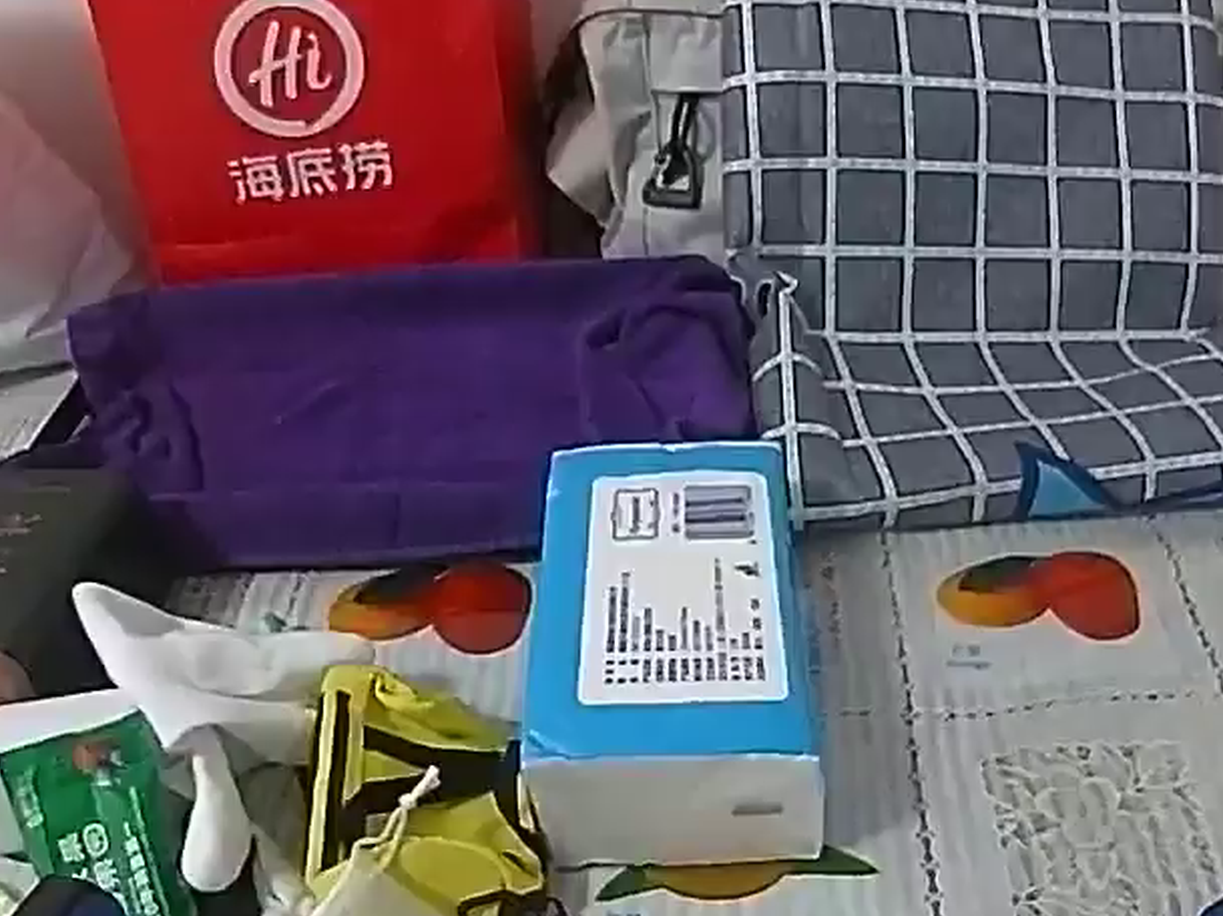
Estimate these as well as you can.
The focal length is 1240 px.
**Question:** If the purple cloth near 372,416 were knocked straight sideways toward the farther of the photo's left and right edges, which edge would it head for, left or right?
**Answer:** right

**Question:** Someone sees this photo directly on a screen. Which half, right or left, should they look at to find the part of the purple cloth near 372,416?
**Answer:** left

